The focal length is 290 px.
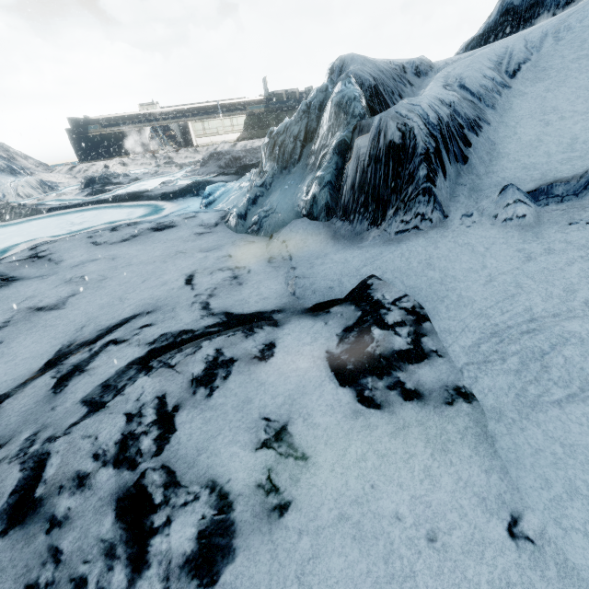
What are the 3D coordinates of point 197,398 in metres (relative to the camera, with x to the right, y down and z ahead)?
(-1.30, 1.39, 3.93)

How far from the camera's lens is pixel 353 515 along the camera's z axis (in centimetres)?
284

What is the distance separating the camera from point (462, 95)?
7.62 metres

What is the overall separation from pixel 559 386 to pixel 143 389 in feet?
16.9

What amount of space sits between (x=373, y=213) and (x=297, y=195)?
3258 millimetres

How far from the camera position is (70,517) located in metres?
2.98

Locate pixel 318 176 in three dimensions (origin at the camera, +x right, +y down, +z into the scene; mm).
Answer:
(716, -3473, 8648)

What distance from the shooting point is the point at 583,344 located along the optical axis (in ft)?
11.4

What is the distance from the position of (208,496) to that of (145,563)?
67 centimetres

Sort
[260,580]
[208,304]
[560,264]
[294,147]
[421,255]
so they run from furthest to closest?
[294,147]
[208,304]
[421,255]
[560,264]
[260,580]

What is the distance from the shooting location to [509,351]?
12.5 feet

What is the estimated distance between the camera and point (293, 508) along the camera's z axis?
9.55 feet

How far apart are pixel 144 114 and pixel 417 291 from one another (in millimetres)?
44786

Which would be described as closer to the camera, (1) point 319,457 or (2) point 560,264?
(1) point 319,457

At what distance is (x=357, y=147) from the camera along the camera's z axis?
7352 millimetres

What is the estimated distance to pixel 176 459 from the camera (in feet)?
10.8

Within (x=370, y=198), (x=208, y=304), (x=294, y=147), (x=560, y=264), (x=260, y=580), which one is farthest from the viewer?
(x=294, y=147)

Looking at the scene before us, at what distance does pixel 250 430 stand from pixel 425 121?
22.9 feet

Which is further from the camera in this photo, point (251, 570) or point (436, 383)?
point (436, 383)

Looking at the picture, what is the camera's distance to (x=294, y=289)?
661 centimetres

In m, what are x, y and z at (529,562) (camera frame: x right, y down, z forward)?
(1.92, 2.20, 2.41)

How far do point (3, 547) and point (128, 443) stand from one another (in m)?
1.30

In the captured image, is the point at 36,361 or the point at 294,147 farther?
the point at 294,147
